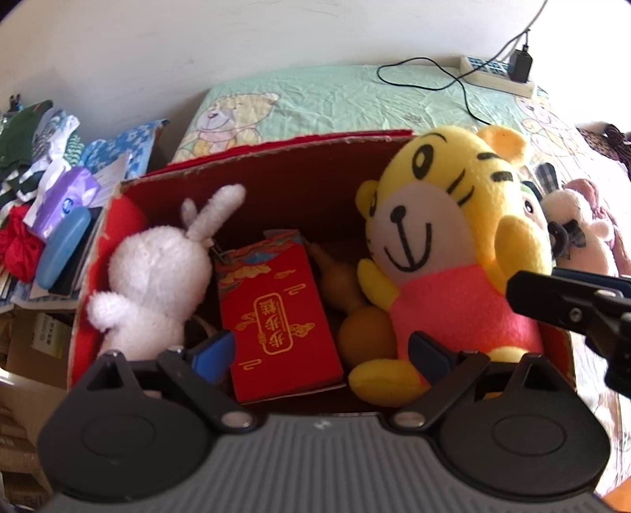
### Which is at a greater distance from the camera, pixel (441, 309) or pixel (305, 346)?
Pixel (305, 346).

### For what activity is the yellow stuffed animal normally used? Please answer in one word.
Play

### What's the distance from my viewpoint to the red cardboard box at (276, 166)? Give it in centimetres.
20.5 cm.

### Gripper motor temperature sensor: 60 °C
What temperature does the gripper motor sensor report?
The gripper motor sensor reports a temperature of 60 °C.

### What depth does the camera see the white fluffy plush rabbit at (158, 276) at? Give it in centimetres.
16.3 cm.

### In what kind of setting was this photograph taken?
The photograph was taken indoors, in a room with a bed against a pale wall.

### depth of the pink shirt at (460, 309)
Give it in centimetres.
13.9 cm.

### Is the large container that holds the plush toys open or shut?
The large container is open at the top.

